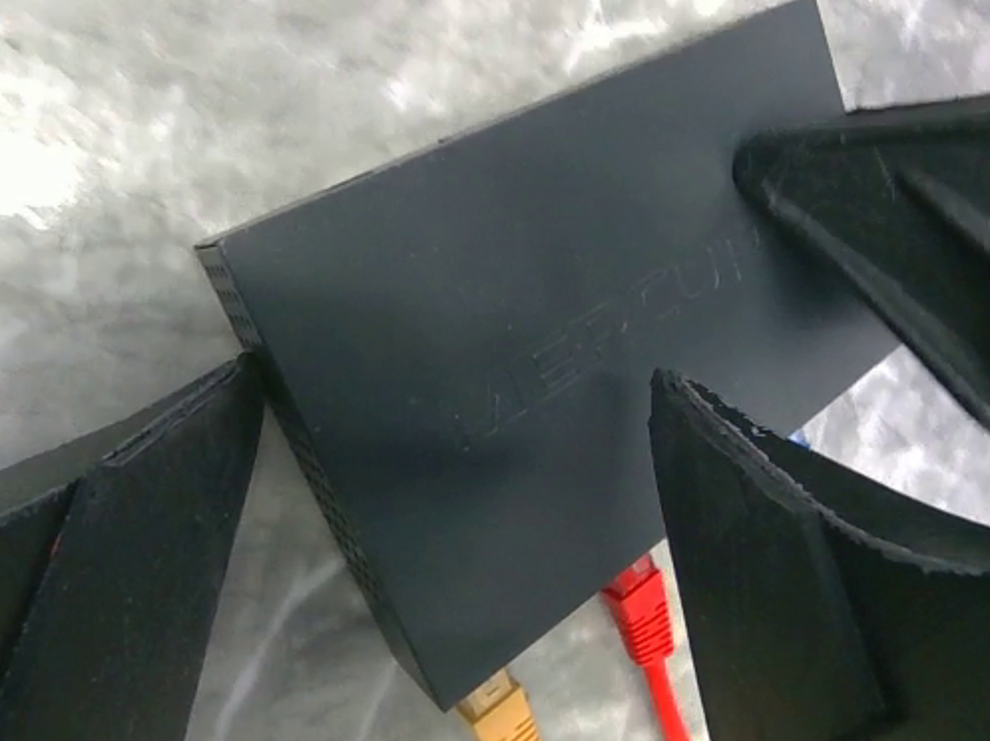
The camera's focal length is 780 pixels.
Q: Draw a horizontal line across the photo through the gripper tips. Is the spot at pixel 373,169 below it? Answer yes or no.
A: No.
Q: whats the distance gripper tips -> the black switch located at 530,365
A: Approximately 1.6 centimeters.
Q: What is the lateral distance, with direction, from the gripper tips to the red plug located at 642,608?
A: 4.5 centimeters to the right to line up with the red plug located at 642,608.
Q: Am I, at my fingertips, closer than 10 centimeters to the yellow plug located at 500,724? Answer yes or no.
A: yes
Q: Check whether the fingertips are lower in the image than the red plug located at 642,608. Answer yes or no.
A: No.
